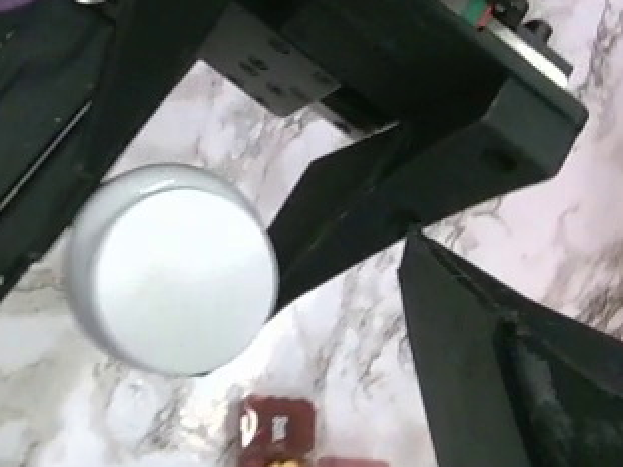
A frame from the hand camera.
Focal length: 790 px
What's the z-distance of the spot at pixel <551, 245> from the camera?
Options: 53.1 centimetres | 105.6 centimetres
53.1 centimetres
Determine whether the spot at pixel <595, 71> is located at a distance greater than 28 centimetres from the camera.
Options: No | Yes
Yes
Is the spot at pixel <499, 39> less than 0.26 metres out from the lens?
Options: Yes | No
Yes
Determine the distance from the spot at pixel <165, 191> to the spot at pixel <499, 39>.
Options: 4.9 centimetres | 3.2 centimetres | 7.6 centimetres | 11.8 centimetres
7.6 centimetres
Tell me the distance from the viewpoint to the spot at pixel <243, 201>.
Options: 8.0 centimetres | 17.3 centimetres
17.3 centimetres
